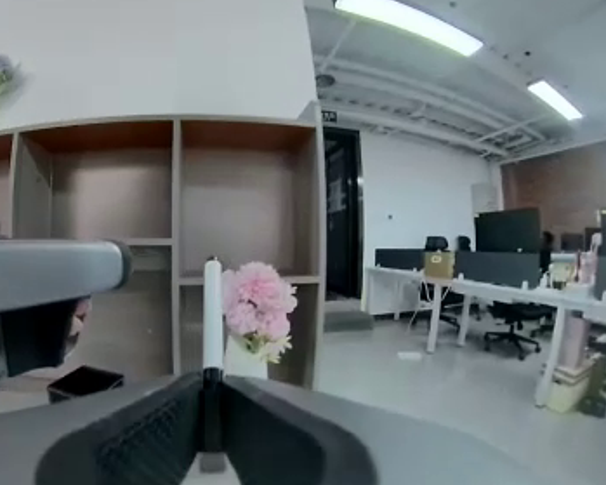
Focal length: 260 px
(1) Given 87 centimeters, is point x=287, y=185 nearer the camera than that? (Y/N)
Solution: Y
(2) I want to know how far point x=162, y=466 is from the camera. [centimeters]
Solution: It's about 6.4 centimeters away.
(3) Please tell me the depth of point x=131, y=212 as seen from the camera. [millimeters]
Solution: Its depth is about 460 millimeters.
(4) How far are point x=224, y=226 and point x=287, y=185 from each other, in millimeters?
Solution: I get 167 millimeters.
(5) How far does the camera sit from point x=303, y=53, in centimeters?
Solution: 62.3 centimeters or so.
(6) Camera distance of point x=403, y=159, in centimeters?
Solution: The camera is 396.3 centimeters from point x=403, y=159.
